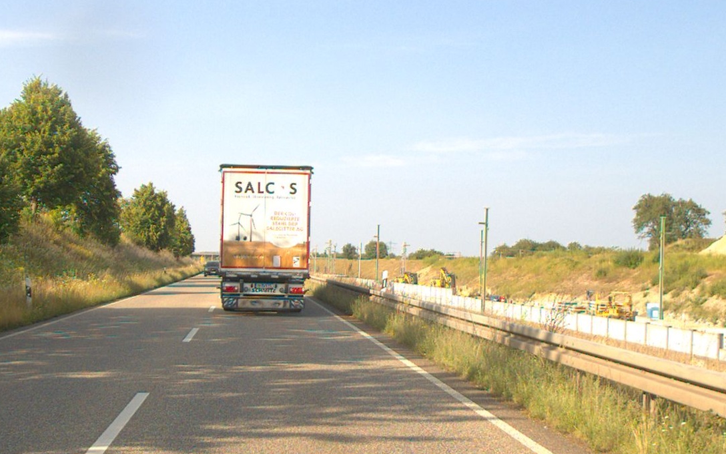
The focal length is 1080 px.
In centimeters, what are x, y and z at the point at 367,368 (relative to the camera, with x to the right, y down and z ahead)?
(6, 196, 1561)

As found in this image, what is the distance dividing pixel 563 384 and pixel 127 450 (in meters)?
4.86

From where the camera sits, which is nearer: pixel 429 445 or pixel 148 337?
pixel 429 445

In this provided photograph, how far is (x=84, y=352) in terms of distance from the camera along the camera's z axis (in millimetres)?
17621

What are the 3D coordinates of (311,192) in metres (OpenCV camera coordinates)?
(-1.43, -0.90, 29.58)

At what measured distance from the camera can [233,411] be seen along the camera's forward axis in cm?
1087

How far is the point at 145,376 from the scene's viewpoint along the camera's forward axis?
1404cm

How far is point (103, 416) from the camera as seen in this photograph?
10.3 m

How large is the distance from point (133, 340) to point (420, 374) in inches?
286

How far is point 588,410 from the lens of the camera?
10010 millimetres

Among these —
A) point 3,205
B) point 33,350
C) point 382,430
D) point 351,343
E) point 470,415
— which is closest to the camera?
point 382,430

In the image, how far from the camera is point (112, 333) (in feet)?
72.6

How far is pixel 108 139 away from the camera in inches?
2854

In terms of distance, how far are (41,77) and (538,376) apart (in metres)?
52.9

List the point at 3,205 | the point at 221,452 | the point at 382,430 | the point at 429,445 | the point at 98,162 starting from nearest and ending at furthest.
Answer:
1. the point at 221,452
2. the point at 429,445
3. the point at 382,430
4. the point at 3,205
5. the point at 98,162

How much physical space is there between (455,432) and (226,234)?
19897 mm

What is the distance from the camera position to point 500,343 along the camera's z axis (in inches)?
596

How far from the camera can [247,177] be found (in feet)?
96.1

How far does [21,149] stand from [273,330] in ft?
123

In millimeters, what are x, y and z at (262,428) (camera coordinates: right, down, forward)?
(-926, 1770, 9858)

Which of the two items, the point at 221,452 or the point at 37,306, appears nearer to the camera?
the point at 221,452

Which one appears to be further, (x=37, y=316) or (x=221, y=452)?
(x=37, y=316)

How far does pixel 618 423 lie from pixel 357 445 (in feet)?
7.28
